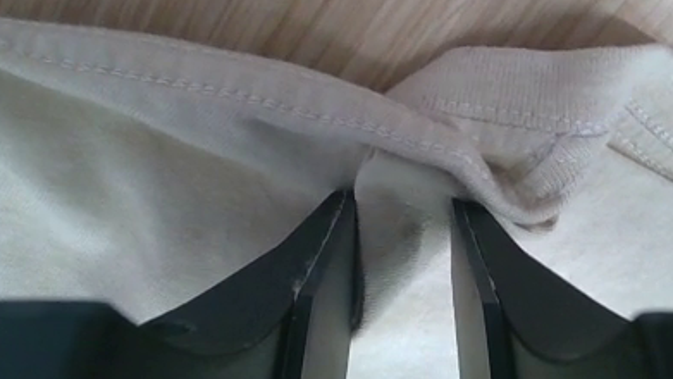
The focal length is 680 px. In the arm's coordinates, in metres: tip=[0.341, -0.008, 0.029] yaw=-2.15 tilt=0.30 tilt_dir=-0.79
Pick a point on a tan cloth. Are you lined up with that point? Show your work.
Tan cloth: at (50, 161)
Where the gripper would land: (400, 193)
Gap right in the picture ≈ -0.078 m
Gap up in the picture ≈ 0.008 m
Picture right, in the arm's axes = (cos(yaw), sin(yaw)) = (cos(-2.15), sin(-2.15)) = (-0.547, -0.837)
Picture up, in the arm's axes = (-sin(yaw), cos(yaw)) = (0.837, -0.547)
Move = gap right × picture right + gap up × picture up = -0.078 × (-0.547, -0.837) + 0.008 × (0.837, -0.547) = (0.049, 0.061) m
Target = tip + move = (0.341, -0.008) + (0.049, 0.061) = (0.390, 0.053) m
Length of the move = √(0.049² + 0.061²) = 0.078 m
Lined up (within 0.02 m)? 0.078 ≥ 0.02, so no
